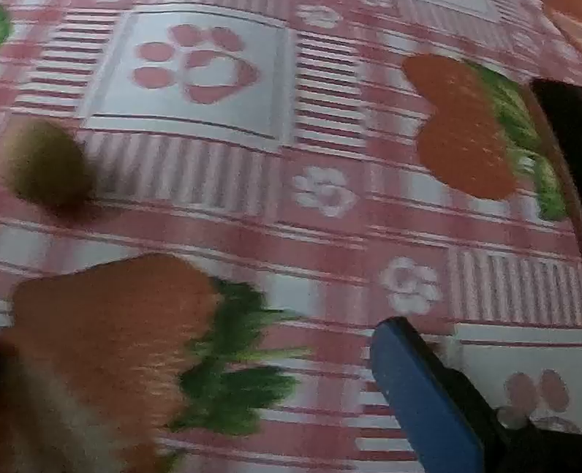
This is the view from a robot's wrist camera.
- camera depth of the spot at pixel (x=296, y=28) (centimetres): 18
- the spot at pixel (x=304, y=33) depth (from camera) (centimetres): 18
- farther-by the spot at pixel (x=460, y=97) vs the spot at pixel (x=219, y=218) (centimetres): 5
- range the spot at pixel (x=102, y=423) to the spot at pixel (x=304, y=33) (centimetres): 17
- depth of the spot at pixel (x=102, y=423) (centimetres): 10
- the spot at pixel (x=414, y=171) ↔ the spot at pixel (x=296, y=28) distance (centimetres): 8
- less depth (the spot at pixel (x=223, y=414) vs the spot at pixel (x=414, y=171)): spot at pixel (x=223, y=414)
